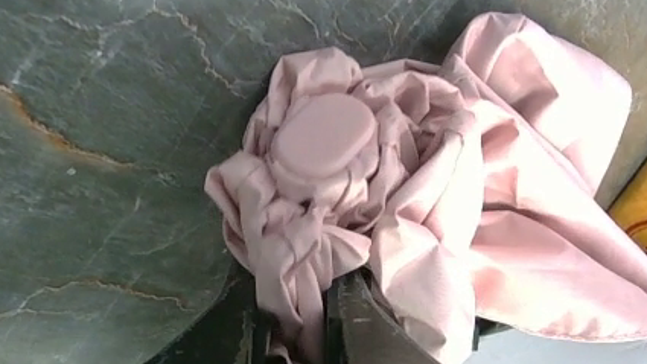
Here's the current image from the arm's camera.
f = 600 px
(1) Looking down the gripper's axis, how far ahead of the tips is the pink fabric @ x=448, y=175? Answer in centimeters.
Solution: It's 0.6 centimeters.
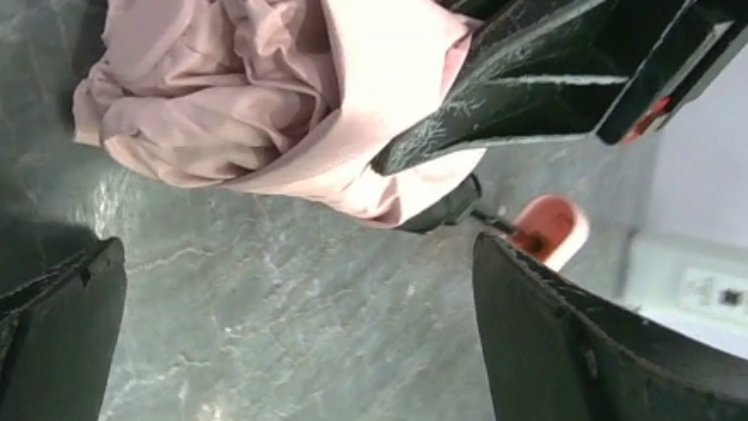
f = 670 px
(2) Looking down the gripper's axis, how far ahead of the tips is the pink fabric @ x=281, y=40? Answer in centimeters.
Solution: It's 1.6 centimeters.
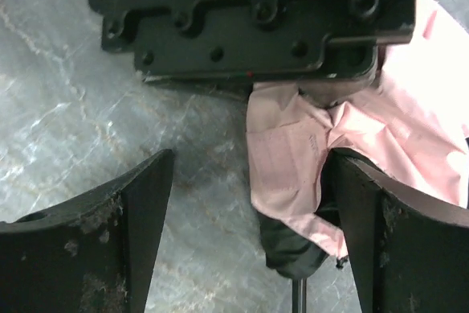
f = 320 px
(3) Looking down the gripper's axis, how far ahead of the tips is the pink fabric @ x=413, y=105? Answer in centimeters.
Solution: It's 1.0 centimeters.
